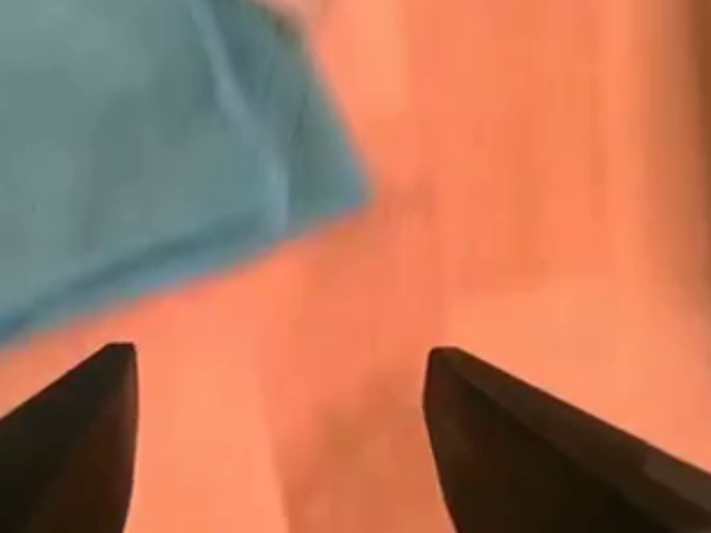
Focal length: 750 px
- Estimate the camera's range to pixel (176,458).
[1] 4.5 centimetres
[2] 8.7 centimetres
[3] 16.6 centimetres
[4] 31.7 centimetres
- [3] 16.6 centimetres
- What depth would a depth sensor at the camera report for pixel (437,234)?
[1] 8.4 centimetres
[2] 18.2 centimetres
[3] 3.9 centimetres
[4] 1.8 centimetres
- [2] 18.2 centimetres
- Distance of pixel (437,234) relative to pixel (285,114)?
[1] 4.6 centimetres
[2] 7.8 centimetres
[3] 13.1 centimetres
[4] 2.7 centimetres
- [1] 4.6 centimetres
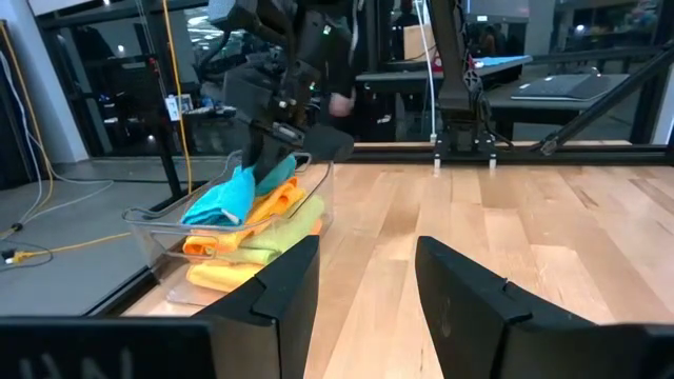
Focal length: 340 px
- Estimate the camera's range to pixel (420,341).
[1] 54.6 centimetres
[2] 102.9 centimetres
[3] 193.8 centimetres
[4] 29.0 centimetres
- [4] 29.0 centimetres
- What depth would a depth sensor at the camera report for pixel (638,192)?
[1] 48.7 centimetres
[2] 5.5 centimetres
[3] 11.3 centimetres
[4] 23.5 centimetres
- [1] 48.7 centimetres
- Distance of pixel (333,283) relative to pixel (638,192)?
[1] 46.5 centimetres
[2] 24.1 centimetres
- [1] 46.5 centimetres
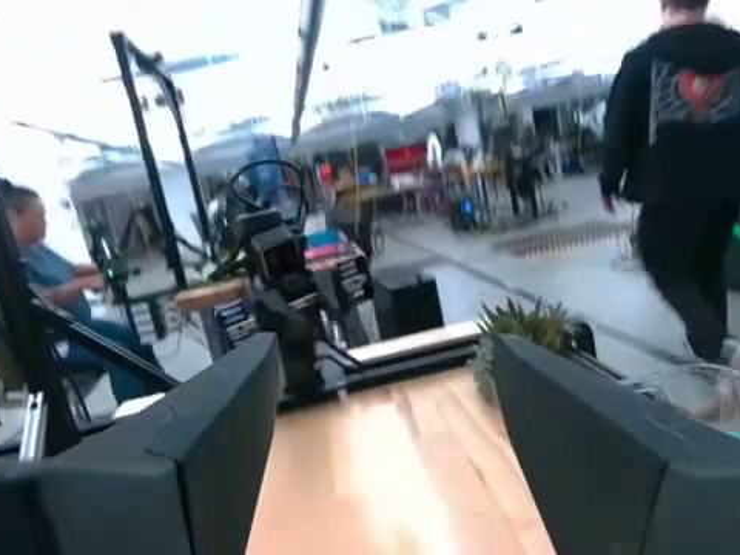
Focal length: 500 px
- Estimate the camera's range to pixel (628,141).
[1] 99.0 centimetres
[2] 30.0 centimetres
[3] 54.5 centimetres
[4] 179.8 centimetres
- [4] 179.8 centimetres
- What depth would a depth sensor at the camera report for pixel (597,79)?
[1] 883.8 centimetres
[2] 462.2 centimetres
- [2] 462.2 centimetres
- Distance of pixel (694,233) relative to pixel (612,196)?
[1] 16.2 centimetres
[2] 31.0 centimetres
- [2] 31.0 centimetres
